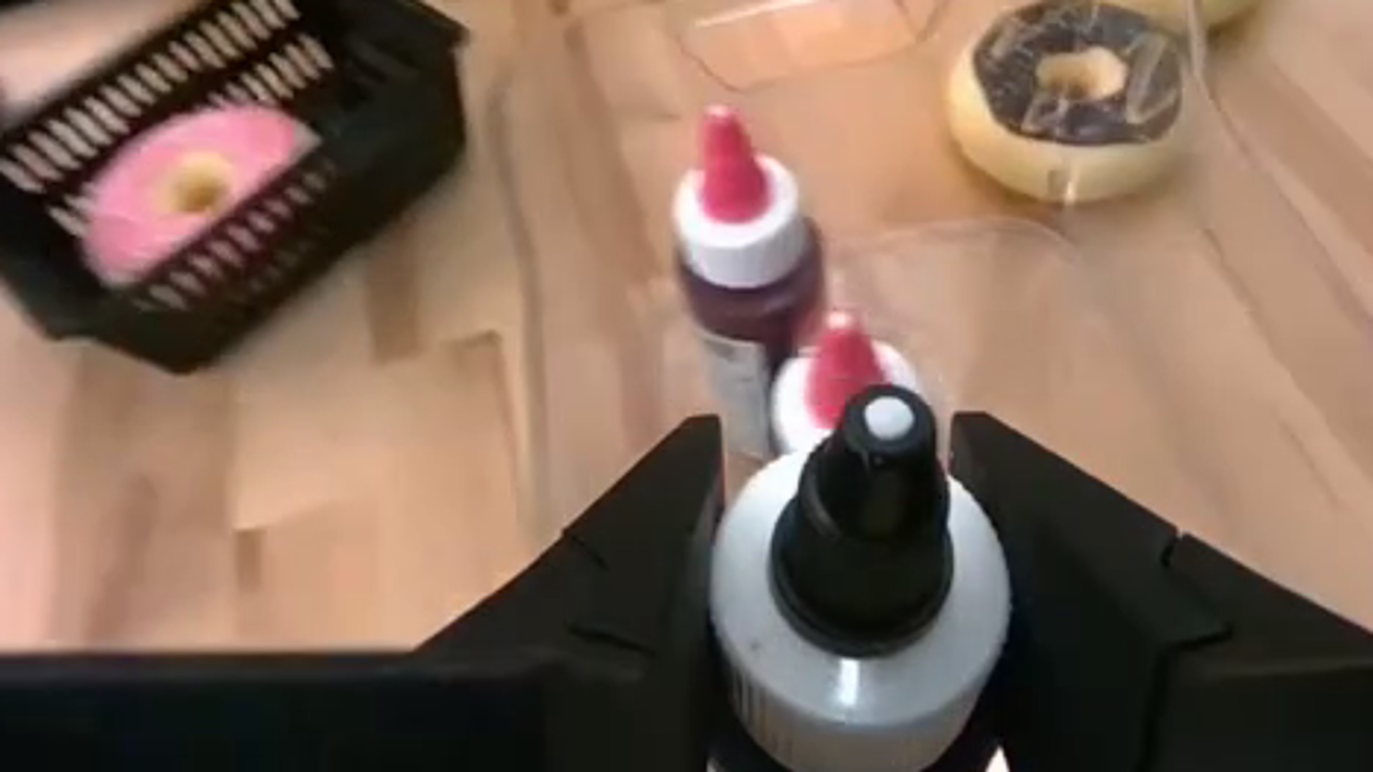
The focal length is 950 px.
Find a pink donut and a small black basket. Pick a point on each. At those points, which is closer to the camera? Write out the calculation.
Pink donut: at (200, 162), depth ≈ 33.4 cm
Small black basket: at (312, 42), depth ≈ 38.5 cm
Compare the depths: 33.4 < 38.5
Closer to the camera: pink donut
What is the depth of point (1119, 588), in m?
0.07
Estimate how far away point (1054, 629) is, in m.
0.08
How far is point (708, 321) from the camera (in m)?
0.21
